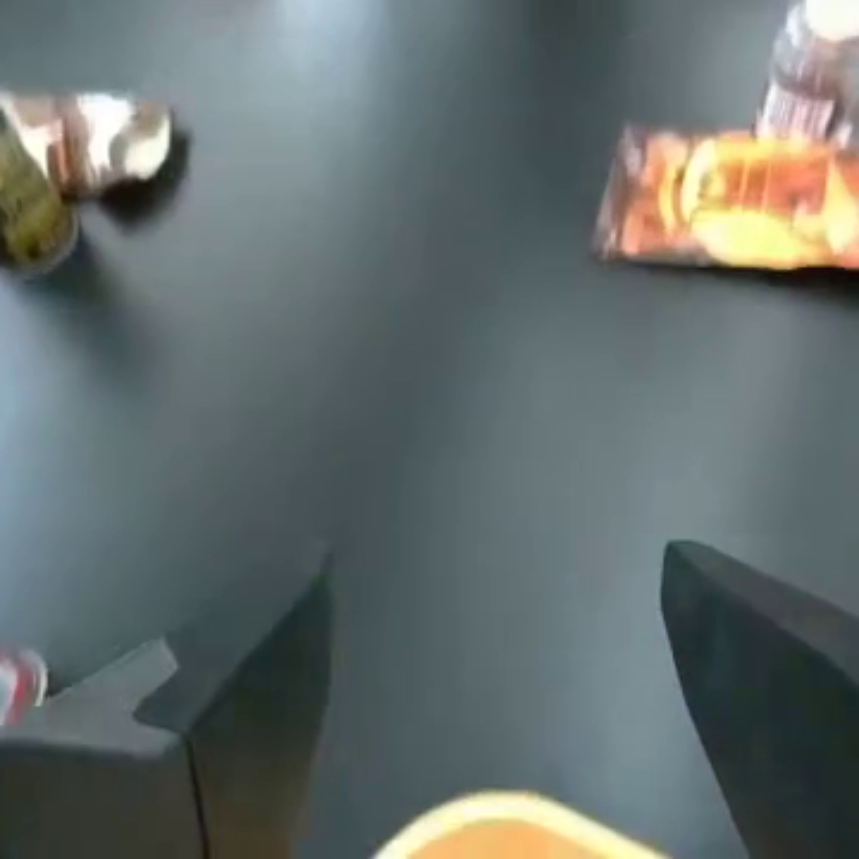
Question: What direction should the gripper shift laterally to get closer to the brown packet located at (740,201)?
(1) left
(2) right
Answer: 2

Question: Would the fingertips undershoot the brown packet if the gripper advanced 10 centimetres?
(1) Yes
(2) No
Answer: 1

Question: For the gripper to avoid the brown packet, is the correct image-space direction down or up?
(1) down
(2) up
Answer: 1

